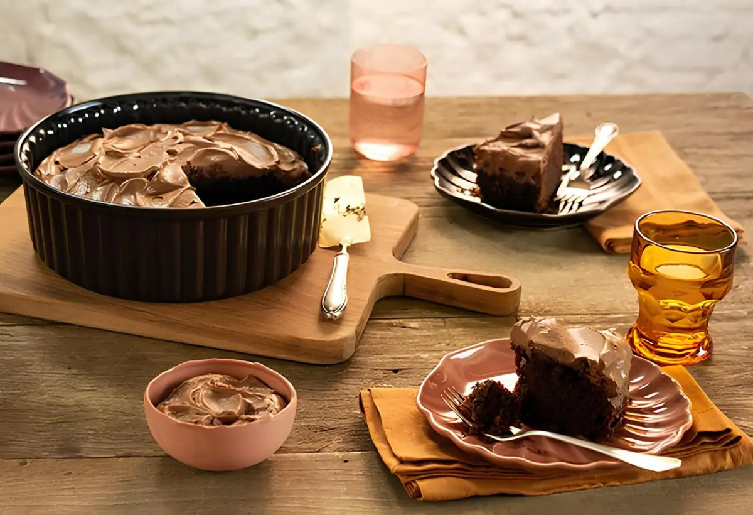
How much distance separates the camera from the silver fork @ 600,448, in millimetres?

Approximately 964 millimetres

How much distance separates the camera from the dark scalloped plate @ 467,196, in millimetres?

Approximately 1327 millimetres

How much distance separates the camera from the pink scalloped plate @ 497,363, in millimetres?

Approximately 1052 millimetres

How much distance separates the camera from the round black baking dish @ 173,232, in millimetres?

Approximately 1088 millimetres

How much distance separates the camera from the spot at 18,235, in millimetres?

Approximately 1204 millimetres

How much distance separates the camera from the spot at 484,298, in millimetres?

Approximately 1152 millimetres

